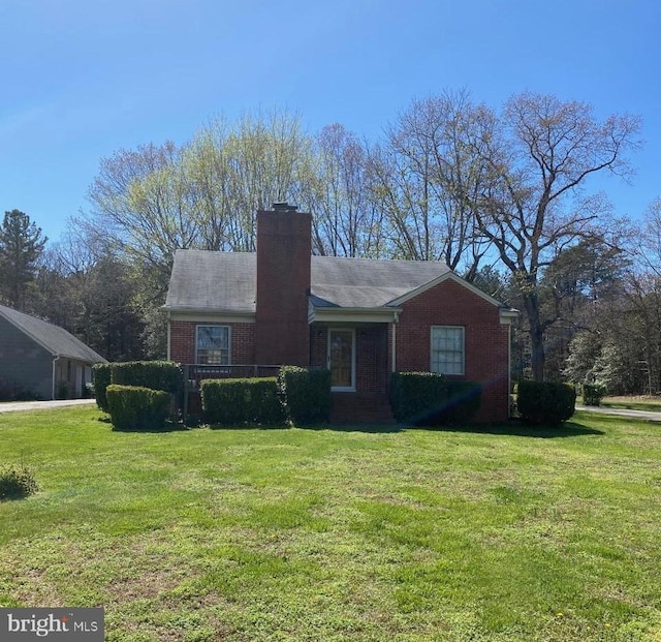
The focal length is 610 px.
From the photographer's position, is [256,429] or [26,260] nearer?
[256,429]

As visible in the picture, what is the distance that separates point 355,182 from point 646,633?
3442 centimetres

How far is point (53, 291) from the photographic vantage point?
50094 mm

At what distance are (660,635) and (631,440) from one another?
10593mm

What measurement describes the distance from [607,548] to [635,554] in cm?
21

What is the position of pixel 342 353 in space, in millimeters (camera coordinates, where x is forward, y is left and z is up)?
(17953, -352, -950)

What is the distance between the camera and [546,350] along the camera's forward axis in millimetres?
50281

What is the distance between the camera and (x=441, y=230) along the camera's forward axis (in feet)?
112

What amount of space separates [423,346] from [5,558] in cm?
1323

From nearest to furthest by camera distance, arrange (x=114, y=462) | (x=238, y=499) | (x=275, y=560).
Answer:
(x=275, y=560)
(x=238, y=499)
(x=114, y=462)

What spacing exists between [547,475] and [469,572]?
428 cm

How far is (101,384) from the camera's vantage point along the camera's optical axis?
53.1 feet

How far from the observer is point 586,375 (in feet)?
136

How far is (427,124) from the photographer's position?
32.6 metres

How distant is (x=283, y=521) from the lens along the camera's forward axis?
18.3ft

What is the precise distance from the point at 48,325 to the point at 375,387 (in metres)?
27.2

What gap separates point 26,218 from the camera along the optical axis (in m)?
52.4

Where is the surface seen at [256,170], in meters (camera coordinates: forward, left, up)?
(33.81, 4.13, 8.42)

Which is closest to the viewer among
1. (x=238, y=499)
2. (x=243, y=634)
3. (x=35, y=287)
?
(x=243, y=634)

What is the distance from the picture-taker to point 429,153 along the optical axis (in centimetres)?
3303

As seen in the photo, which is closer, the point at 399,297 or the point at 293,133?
the point at 399,297

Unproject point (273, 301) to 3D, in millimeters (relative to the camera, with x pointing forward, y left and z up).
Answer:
(17703, 1677, 574)

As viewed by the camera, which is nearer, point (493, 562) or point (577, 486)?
point (493, 562)
